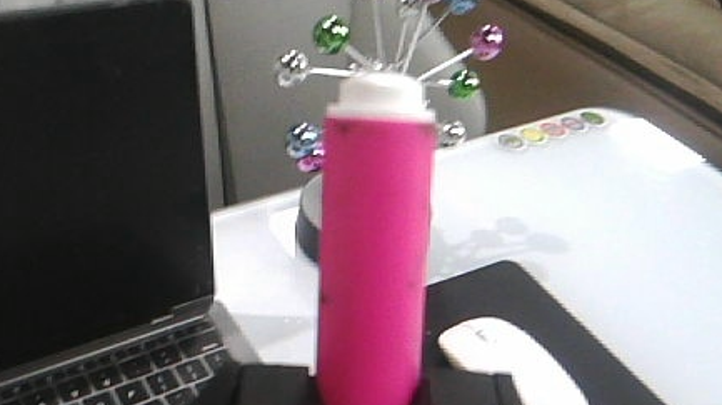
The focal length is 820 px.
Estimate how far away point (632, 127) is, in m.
0.836
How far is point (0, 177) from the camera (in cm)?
44.1
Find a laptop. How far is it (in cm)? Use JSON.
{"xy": [27, 320], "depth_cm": 48.9}
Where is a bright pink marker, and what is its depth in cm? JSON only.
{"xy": [381, 137], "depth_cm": 9.8}
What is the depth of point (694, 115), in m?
1.201
